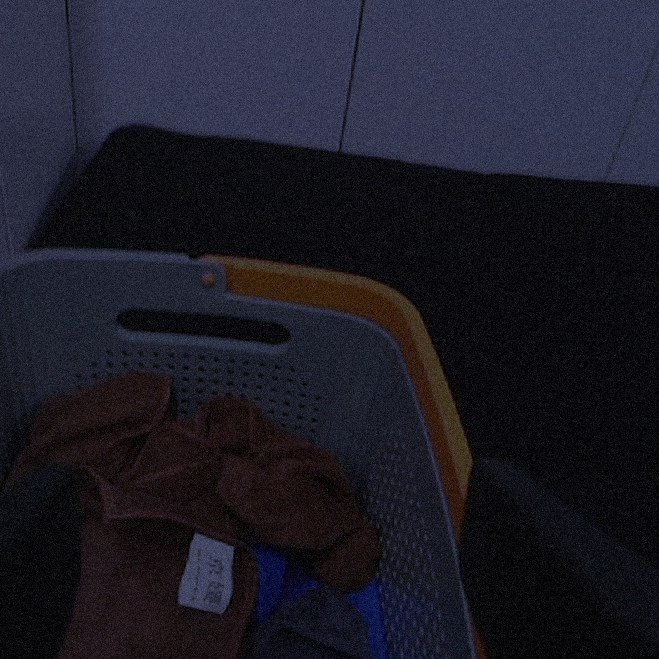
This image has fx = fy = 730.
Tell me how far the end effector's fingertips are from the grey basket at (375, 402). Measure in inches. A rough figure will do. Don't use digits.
fourteen inches
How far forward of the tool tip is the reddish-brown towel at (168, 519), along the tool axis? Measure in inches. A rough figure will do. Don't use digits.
eight inches
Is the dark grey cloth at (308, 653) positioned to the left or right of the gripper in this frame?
right
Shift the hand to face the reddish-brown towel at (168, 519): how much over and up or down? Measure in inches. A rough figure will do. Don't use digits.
two inches to the left and six inches down
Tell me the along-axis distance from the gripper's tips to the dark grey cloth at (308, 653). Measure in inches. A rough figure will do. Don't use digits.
eight inches
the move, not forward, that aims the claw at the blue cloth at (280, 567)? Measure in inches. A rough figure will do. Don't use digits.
zero inches to the right and nine inches down
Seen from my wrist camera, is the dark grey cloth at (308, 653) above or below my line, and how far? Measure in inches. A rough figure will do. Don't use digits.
nine inches down
